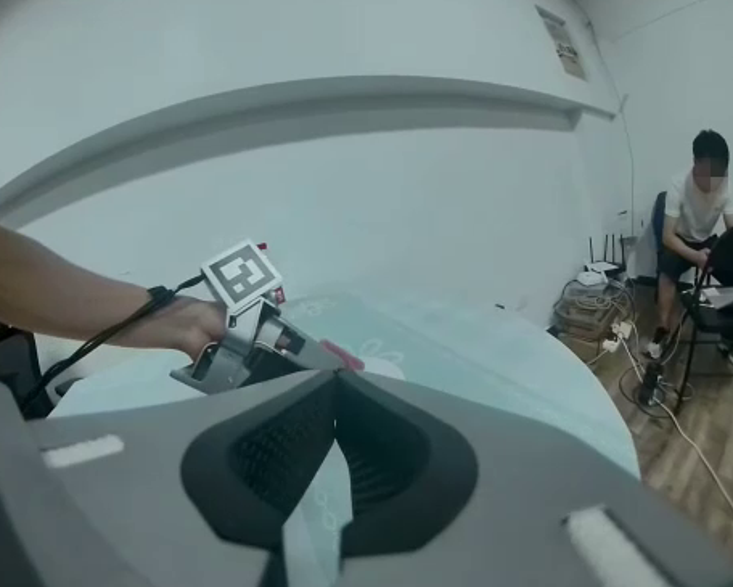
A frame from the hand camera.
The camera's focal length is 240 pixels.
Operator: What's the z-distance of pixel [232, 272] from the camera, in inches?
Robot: That's 8.7 inches.
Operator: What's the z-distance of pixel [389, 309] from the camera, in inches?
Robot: That's 24.8 inches.
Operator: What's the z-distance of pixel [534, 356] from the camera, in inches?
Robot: That's 13.1 inches.
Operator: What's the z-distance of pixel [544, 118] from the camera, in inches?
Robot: That's 42.7 inches.
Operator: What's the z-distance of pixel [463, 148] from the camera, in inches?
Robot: That's 38.4 inches.
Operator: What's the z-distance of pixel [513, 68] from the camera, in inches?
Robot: That's 31.2 inches.
